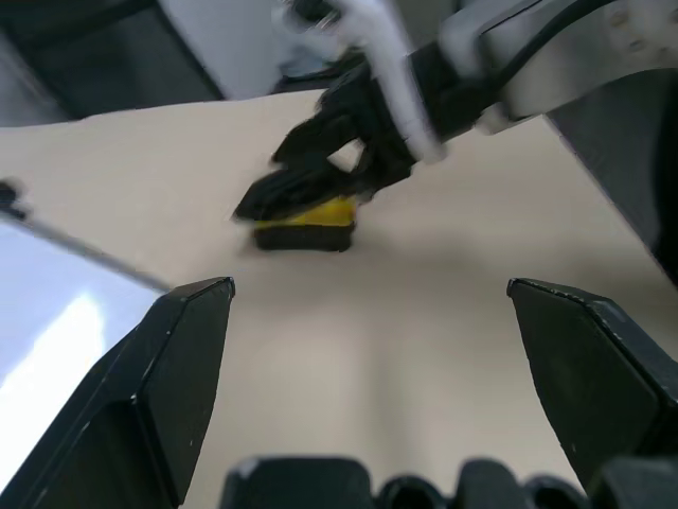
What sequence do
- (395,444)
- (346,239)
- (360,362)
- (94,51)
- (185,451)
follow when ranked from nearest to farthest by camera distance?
(185,451), (395,444), (360,362), (346,239), (94,51)

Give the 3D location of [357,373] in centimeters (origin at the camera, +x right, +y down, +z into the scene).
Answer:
(0.9, 5.6, 20.2)

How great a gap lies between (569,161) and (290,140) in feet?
0.715

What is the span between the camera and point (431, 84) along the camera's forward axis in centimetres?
20.3

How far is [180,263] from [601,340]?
0.856ft

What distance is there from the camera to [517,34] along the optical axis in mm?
181

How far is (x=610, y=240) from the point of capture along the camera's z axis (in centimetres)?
24.9

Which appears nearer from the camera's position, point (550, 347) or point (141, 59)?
point (550, 347)

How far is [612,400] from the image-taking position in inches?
2.58

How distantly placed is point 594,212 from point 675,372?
9.63 inches

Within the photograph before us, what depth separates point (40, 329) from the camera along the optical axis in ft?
0.564

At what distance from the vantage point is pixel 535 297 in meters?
0.091

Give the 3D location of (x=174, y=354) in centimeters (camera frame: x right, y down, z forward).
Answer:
(-2.6, 1.6, 6.7)

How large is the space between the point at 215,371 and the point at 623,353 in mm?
75

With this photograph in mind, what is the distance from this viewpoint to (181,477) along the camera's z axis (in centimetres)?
6.8

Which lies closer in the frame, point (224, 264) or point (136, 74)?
point (224, 264)

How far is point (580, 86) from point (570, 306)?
0.153m

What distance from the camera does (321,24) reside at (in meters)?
0.211

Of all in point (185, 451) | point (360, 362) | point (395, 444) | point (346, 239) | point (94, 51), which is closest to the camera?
point (185, 451)

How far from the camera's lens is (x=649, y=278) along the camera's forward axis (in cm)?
22.4

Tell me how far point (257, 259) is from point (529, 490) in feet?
0.789

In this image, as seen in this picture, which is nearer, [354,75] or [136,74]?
[354,75]

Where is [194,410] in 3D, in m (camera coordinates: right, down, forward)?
(-0.025, 0.027, 0.074)
